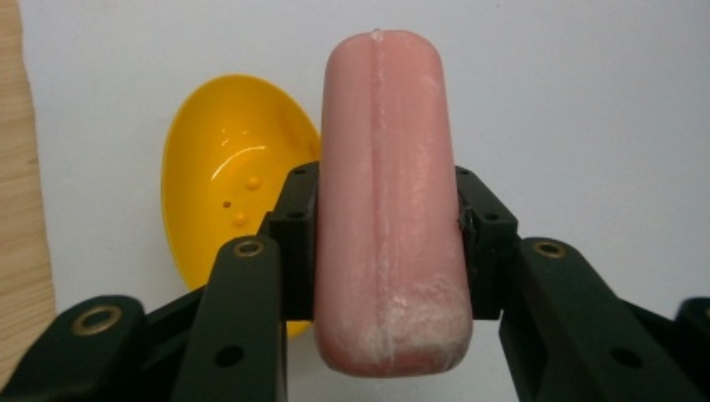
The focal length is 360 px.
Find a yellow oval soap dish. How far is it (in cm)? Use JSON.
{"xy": [226, 183], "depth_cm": 18.6}
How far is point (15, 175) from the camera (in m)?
0.221
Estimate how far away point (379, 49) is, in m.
0.092
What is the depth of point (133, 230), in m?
0.196
